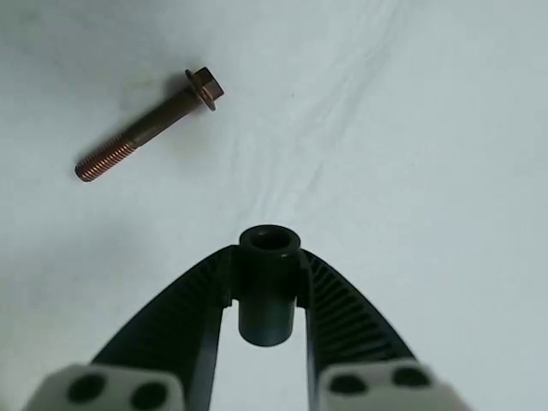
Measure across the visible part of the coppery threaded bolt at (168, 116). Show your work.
Physical size ≈ 6.7 cm
Edges: (100, 175), (214, 78)
Size in the image = √((214 - 100)² + (175 - 78)²) = 150 px
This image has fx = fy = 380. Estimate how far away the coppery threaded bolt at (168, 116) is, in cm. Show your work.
Depth = focal length · physical size / size in the image = 380 · 6.7 / 150 = 17.0 cm
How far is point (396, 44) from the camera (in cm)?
18.6
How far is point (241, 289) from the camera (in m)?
0.132
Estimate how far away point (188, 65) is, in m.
0.169
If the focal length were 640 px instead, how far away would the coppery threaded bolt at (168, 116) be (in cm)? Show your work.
Depth = focal length · physical size / size in the image = 640 · 6.7 / 150 = 28.6 cm
